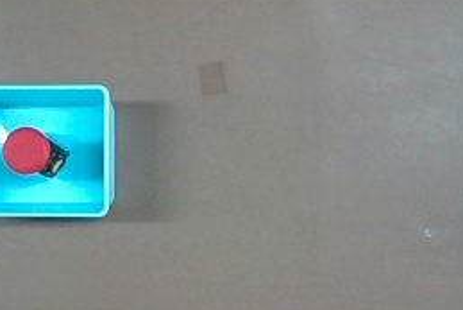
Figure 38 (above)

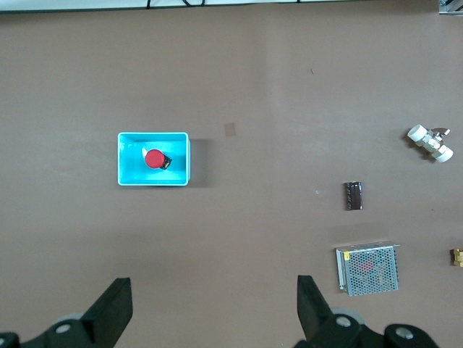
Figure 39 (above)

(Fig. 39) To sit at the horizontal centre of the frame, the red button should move right.
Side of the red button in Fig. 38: left.
